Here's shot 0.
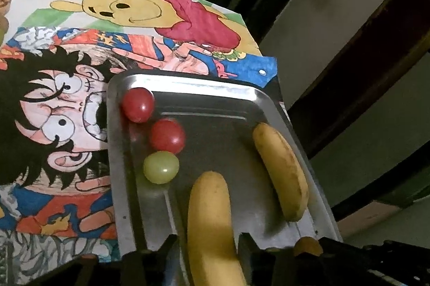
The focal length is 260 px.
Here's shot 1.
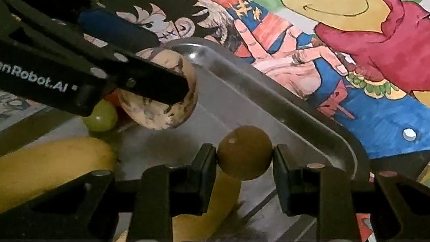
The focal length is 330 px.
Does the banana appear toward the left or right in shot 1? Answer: Left.
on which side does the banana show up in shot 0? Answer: Right.
